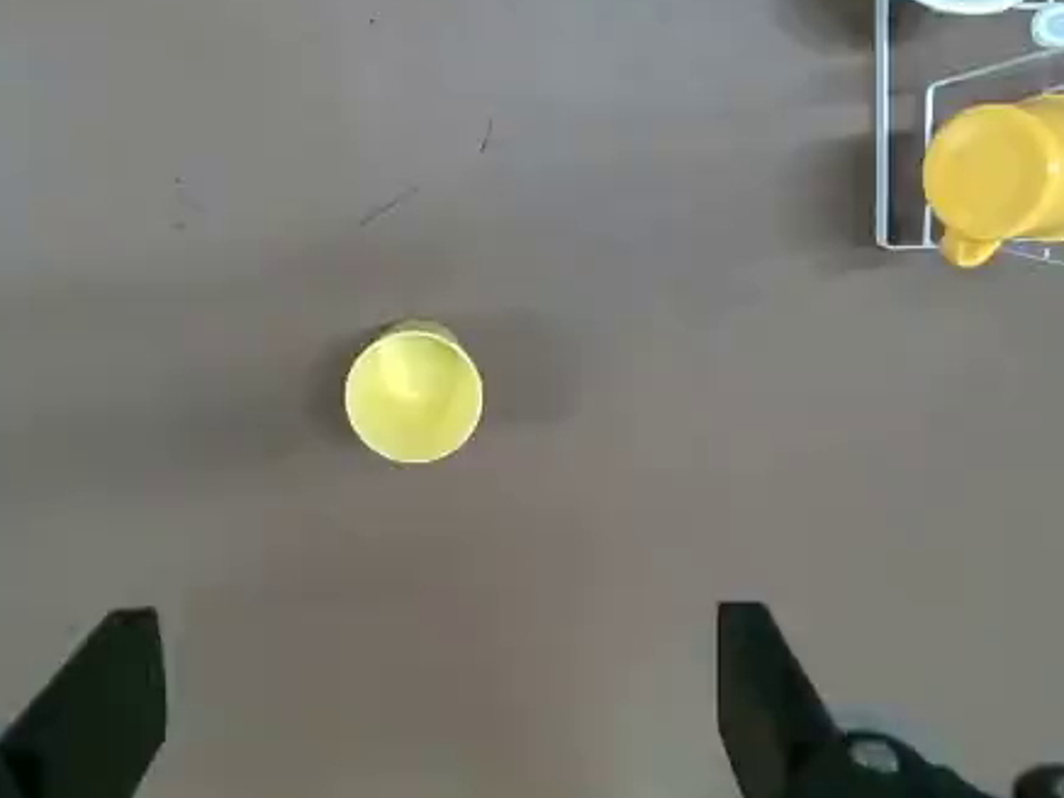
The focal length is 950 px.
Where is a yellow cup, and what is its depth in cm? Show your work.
Position in the image: (1036, 166)
Edges: (1009, 105), (1046, 238)
Apparent size = sqrt((1046 - 1009)^2 + (238 - 105)^2) = 138 px
True size ≈ 6.7 cm
Distance = focal length * true size / apparent size = 950 * 6.7 / 138 = 46.1 cm
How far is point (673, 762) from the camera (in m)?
0.654
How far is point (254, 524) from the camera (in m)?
0.622
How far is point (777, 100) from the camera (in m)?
0.580
